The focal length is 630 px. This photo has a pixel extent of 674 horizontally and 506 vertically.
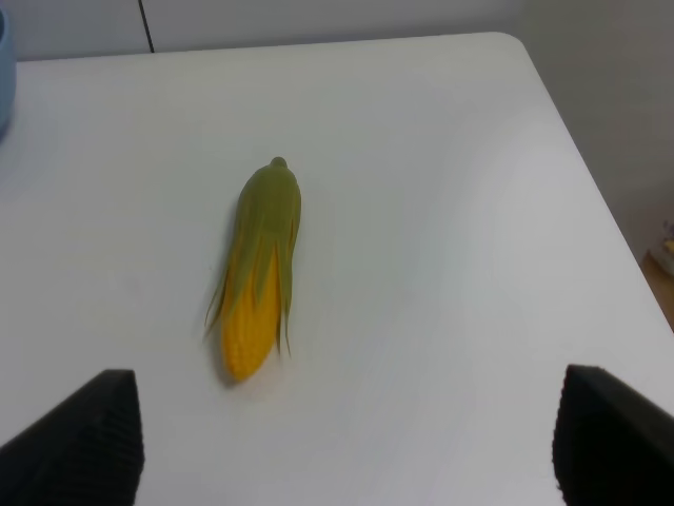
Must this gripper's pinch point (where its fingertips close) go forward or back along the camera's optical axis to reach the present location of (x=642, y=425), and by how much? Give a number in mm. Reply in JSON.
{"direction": "back", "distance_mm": 25}

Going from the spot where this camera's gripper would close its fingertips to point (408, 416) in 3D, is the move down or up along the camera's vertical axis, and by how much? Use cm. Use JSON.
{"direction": "down", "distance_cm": 7.1}

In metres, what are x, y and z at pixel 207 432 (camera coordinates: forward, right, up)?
(0.402, -0.080, -0.110)

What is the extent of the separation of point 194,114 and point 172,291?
0.21 metres

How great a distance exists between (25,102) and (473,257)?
1.458 feet

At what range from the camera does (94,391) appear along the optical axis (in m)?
0.10

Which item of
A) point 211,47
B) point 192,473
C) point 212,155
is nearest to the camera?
point 192,473

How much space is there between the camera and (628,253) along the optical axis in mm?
486

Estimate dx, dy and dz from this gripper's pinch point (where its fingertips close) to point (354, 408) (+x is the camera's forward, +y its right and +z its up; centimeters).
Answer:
(29.0, 0.8, -6.7)

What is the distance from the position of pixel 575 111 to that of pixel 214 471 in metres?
0.65

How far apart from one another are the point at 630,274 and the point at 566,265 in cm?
4.5

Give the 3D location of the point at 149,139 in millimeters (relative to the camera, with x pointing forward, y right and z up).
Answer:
(576, -167, 106)

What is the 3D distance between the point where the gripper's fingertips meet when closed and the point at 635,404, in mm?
47

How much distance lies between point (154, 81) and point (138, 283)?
0.25 meters

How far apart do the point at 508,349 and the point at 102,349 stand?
10.94 inches

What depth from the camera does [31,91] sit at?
0.62 meters

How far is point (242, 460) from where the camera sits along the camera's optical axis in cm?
39.0

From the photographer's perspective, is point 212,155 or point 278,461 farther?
point 212,155

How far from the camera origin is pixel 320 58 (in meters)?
0.66

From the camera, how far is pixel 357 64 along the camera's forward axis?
0.65 metres

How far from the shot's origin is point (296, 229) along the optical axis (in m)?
0.48

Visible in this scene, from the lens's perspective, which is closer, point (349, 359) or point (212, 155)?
point (349, 359)

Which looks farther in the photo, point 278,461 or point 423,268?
point 423,268

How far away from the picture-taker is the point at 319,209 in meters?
0.52

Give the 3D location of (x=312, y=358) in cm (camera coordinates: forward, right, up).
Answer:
(43.4, -1.5, -7.0)

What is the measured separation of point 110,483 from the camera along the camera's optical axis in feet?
0.34

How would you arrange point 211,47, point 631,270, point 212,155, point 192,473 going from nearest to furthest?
point 192,473
point 631,270
point 212,155
point 211,47
